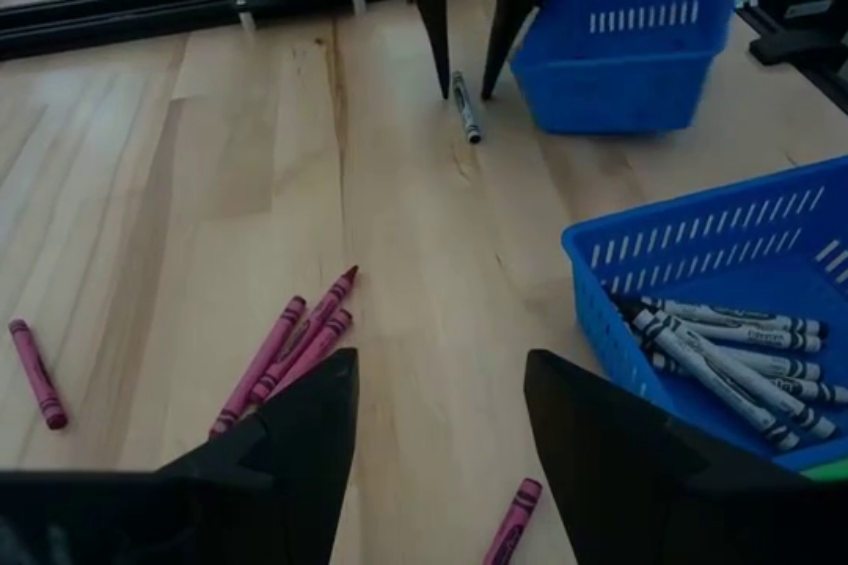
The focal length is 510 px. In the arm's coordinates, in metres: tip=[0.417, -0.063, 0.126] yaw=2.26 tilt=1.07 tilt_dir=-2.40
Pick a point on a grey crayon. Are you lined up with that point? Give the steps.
Grey crayon: pixel (471, 131)
Where the gripper would land, going straight down: (459, 538)
Error right in the picture ≈ 0.028 m
Error up in the picture ≈ 0.254 m
Picture right, in the arm's axes = (cos(yaw), sin(yaw)) = (cos(2.26), sin(2.26)) = (-0.636, 0.772)
Picture up, in the arm's axes = (-sin(yaw), cos(yaw)) = (-0.772, -0.636)
Move = error right × picture right + error up × picture up = 0.028 × (-0.636, 0.772) + 0.254 × (-0.772, -0.636) = (-0.214, -0.140) m
New position = tip + move = (0.417, -0.063) + (-0.214, -0.140) = (0.203, -0.203) m
Length of the move = √((-0.214)² + (-0.140)²) = 0.256 m
Lined up (within 0.02 m)? 0.256 ≥ 0.02, so no
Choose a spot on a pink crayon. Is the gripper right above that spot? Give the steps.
Pink crayon: pixel (291, 314)
Where the gripper would land, going straight down: (459, 538)
Error right in the picture ≈ -0.079 m
Error up in the picture ≈ 0.108 m
Picture right, in the arm's axes = (cos(yaw), sin(yaw)) = (cos(2.26), sin(2.26)) = (-0.636, 0.772)
Picture up, in the arm's axes = (-sin(yaw), cos(yaw)) = (-0.772, -0.636)
Move = error right × picture right + error up × picture up = -0.079 × (-0.636, 0.772) + 0.108 × (-0.772, -0.636) = (-0.033, -0.130) m
New position = tip + move = (0.417, -0.063) + (-0.033, -0.130) = (0.384, -0.193) m
Length of the move = √((-0.033)² + (-0.130)²) = 0.134 m
Lined up (within 0.02 m)? 0.134 ≥ 0.02, so no
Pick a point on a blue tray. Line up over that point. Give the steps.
Blue tray: pixel (776, 244)
Where the gripper would land, going straight down: (459, 538)
Error right in the picture ≈ 0.169 m
Error up in the picture ≈ 0.125 m
Picture right, in the arm's axes = (cos(yaw), sin(yaw)) = (cos(2.26), sin(2.26)) = (-0.636, 0.772)
Picture up, in the arm's axes = (-sin(yaw), cos(yaw)) = (-0.772, -0.636)
Move = error right × picture right + error up × picture up = 0.169 × (-0.636, 0.772) + 0.125 × (-0.772, -0.636) = (-0.204, 0.051) m
New position = tip + move = (0.417, -0.063) + (-0.204, 0.051) = (0.213, -0.012) m
Length of the move = √((-0.204)² + 0.051²) = 0.210 m
Already lined up (within 0.02 m)? 0.210 ≥ 0.02, so no
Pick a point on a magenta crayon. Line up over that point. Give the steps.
Magenta crayon: pixel (46, 397)
Where the gripper would land, going straight down: (459, 538)
Error right in the picture ≈ -0.201 m
Error up in the picture ≈ 0.067 m
Picture right, in the arm's axes = (cos(yaw), sin(yaw)) = (cos(2.26), sin(2.26)) = (-0.636, 0.772)
Picture up, in the arm's axes = (-sin(yaw), cos(yaw)) = (-0.772, -0.636)
Move = error right × picture right + error up × picture up = -0.201 × (-0.636, 0.772) + 0.067 × (-0.772, -0.636) = (0.076, -0.198) m
New position = tip + move = (0.417, -0.063) + (0.076, -0.198) = (0.493, -0.261) m
Length of the move = √(0.076² + (-0.198)²) = 0.212 m
Already lined up (within 0.02 m)? 0.212 ≥ 0.02, so no
